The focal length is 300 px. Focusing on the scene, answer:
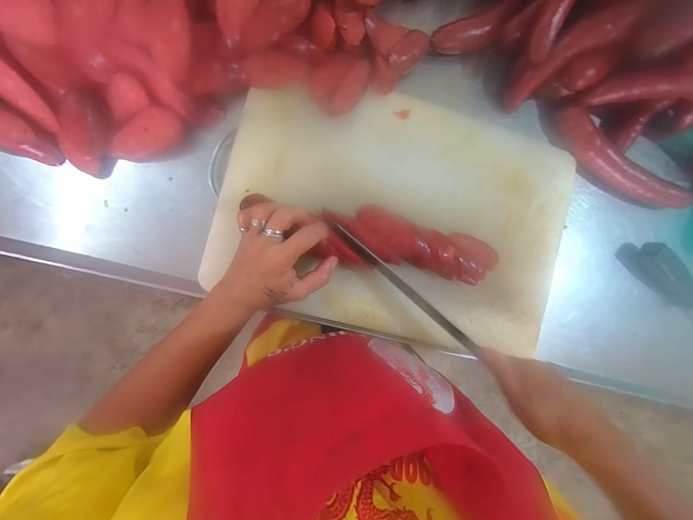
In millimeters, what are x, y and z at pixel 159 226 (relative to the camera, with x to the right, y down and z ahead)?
(-229, -41, 366)

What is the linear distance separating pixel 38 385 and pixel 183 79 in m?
1.33

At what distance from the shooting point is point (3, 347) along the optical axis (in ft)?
3.42

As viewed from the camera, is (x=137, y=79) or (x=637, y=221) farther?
(x=637, y=221)

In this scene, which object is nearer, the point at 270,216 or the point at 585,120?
the point at 270,216

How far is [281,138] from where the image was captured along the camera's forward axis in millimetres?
358

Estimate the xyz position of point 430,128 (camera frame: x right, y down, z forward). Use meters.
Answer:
(0.107, -0.167, 0.380)

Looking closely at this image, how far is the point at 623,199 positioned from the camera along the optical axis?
42.3cm

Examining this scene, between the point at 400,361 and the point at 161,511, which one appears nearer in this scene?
the point at 161,511

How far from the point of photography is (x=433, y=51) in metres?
0.39

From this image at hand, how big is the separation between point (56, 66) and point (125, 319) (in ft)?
3.41

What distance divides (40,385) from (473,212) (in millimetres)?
1495

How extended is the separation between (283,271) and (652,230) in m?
0.55

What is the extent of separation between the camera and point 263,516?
0.15m

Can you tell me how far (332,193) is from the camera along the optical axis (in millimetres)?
362

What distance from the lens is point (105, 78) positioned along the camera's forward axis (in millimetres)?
315

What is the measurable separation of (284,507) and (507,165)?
42.4 centimetres

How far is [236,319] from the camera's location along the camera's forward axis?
1.017 feet

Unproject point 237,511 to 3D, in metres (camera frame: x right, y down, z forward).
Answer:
(-0.055, 0.126, 0.150)

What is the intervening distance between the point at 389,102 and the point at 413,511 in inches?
15.36

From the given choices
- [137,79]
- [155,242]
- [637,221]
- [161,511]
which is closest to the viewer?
[161,511]

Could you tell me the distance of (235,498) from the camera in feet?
0.51

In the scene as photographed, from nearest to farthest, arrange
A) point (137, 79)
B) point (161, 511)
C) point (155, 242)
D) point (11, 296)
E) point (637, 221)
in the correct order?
point (161, 511)
point (137, 79)
point (155, 242)
point (637, 221)
point (11, 296)
